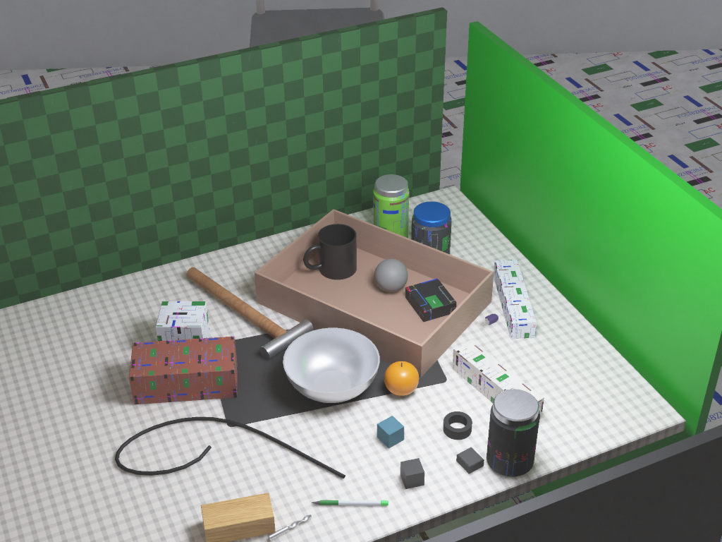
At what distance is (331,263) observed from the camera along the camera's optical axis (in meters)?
2.151

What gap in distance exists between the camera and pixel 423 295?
2.089 meters

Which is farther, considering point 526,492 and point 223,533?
point 526,492

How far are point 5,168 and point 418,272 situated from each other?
0.827 metres

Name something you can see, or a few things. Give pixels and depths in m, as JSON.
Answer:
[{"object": "plug", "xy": [489, 320], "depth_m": 2.058}, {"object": "jar", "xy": [512, 432], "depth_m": 1.696}]

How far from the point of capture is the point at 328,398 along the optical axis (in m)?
1.844

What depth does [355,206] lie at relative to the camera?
248.0 cm

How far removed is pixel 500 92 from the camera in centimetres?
219.0

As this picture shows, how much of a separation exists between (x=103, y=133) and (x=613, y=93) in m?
2.506

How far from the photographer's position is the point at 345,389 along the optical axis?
1921mm

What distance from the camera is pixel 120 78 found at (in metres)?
2.056

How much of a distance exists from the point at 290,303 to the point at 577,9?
103.91 inches

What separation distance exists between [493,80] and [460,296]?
45.0 centimetres

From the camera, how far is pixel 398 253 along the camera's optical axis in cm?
219.4

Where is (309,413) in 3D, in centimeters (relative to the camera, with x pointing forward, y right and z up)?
(188.3, -8.9, -24.9)

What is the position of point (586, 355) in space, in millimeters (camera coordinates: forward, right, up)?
(1996, 416, -156)

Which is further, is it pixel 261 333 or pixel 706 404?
pixel 261 333

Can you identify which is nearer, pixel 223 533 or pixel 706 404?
pixel 223 533
